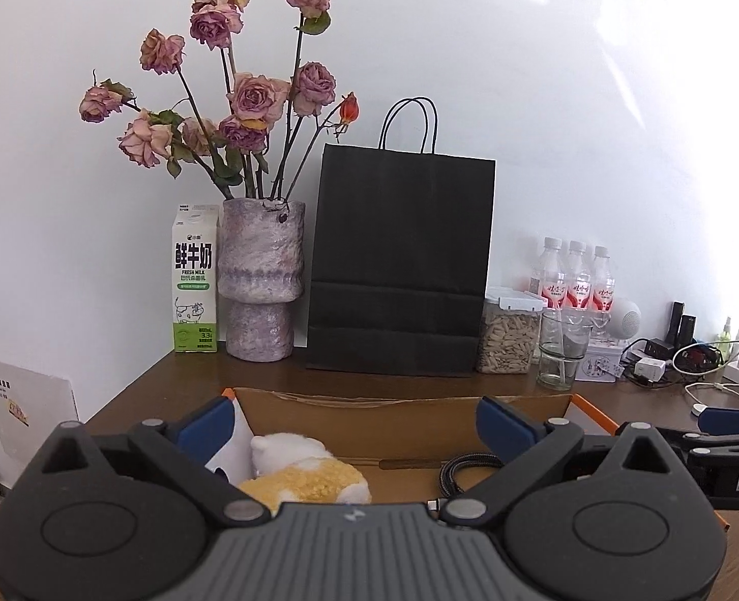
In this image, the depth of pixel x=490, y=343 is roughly 56 centimetres.
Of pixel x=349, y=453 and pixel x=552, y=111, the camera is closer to pixel x=349, y=453.
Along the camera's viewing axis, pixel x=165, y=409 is 37 centimetres out.
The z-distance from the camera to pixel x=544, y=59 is 57 centimetres.
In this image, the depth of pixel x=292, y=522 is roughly 5 centimetres.
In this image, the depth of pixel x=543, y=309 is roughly 55 centimetres.
